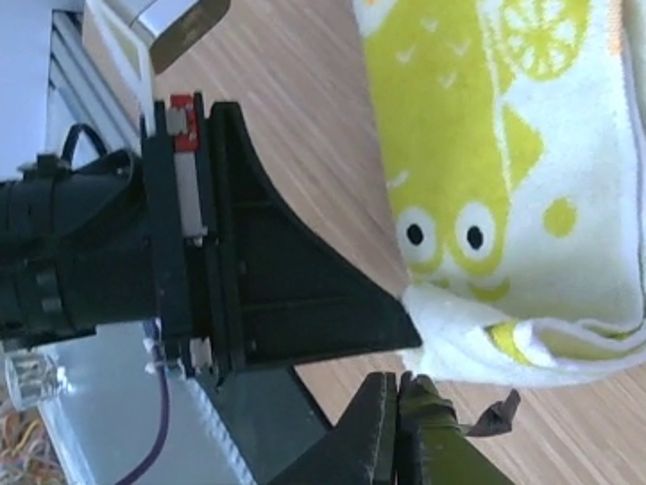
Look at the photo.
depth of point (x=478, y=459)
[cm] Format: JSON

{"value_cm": 9}

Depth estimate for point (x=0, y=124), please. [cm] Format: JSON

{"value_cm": 77}

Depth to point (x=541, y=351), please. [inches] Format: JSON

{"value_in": 8}

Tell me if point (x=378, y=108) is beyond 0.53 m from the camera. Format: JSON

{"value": false}

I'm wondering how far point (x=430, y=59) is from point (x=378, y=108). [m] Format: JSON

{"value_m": 0.04}

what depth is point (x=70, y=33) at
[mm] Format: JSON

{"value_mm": 690}

